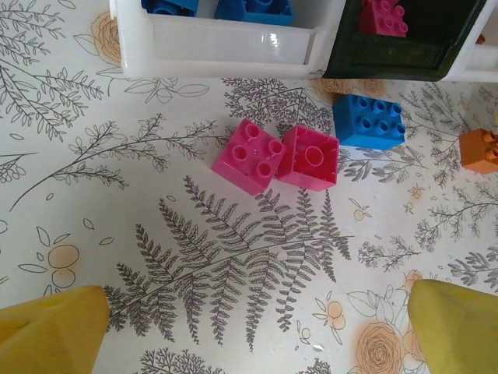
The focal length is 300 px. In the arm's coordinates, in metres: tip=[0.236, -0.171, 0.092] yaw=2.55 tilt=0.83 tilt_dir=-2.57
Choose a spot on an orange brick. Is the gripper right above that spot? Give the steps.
Orange brick: at (479, 143)
Where the gripper would land: (199, 291)
Error right in the image ≈ 0.240 m
Error up in the image ≈ 0.116 m
Image right, in the arm's axes = (cos(yaw), sin(yaw)) = (cos(2.55), sin(2.55)) = (-0.830, 0.558)
Image up, in the arm's axes = (-sin(yaw), cos(yaw)) = (-0.558, -0.830)
Move = error right × image right + error up × image up = 0.240 × (-0.830, 0.558) + 0.116 × (-0.558, -0.830) = (-0.264, 0.038) m
New position = tip + move = (0.236, -0.171) + (-0.264, 0.038) = (-0.028, -0.133) m
Length of the move = √((-0.264)² + 0.038²) = 0.267 m
Lined up (within 0.02 m)? 0.267 ≥ 0.02, so no
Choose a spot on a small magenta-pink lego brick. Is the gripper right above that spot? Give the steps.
Small magenta-pink lego brick: at (251, 157)
Where the gripper would land: (199, 291)
Error right in the image ≈ 0.023 m
Error up in the image ≈ 0.072 m
Image right, in the arm's axes = (cos(yaw), sin(yaw)) = (cos(2.55), sin(2.55)) = (-0.830, 0.558)
Image up, in the arm's axes = (-sin(yaw), cos(yaw)) = (-0.558, -0.830)
Move = error right × image right + error up × image up = 0.023 × (-0.830, 0.558) + 0.072 × (-0.558, -0.830) = (-0.059, -0.047) m
New position = tip + move = (0.236, -0.171) + (-0.059, -0.047) = (0.177, -0.218) m
Length of the move = √((-0.059)² + (-0.047)²) = 0.075 m
Lined up (within 0.02 m)? 0.075 ≥ 0.02, so no
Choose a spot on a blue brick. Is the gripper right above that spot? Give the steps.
Blue brick: at (367, 122)
Where the gripper would land: (199, 291)
Error right in the image ≈ 0.108 m
Error up in the image ≈ 0.108 m
Image right, in the arm's axes = (cos(yaw), sin(yaw)) = (cos(2.55), sin(2.55)) = (-0.830, 0.558)
Image up, in the arm's axes = (-sin(yaw), cos(yaw)) = (-0.558, -0.830)
Move = error right × image right + error up × image up = 0.108 × (-0.830, 0.558) + 0.108 × (-0.558, -0.830) = (-0.150, -0.029) m
New position = tip + move = (0.236, -0.171) + (-0.150, -0.029) = (0.086, -0.200) m
Length of the move = √((-0.150)² + (-0.029)²) = 0.153 m
Lined up (within 0.02 m)? 0.153 ≥ 0.02, so no
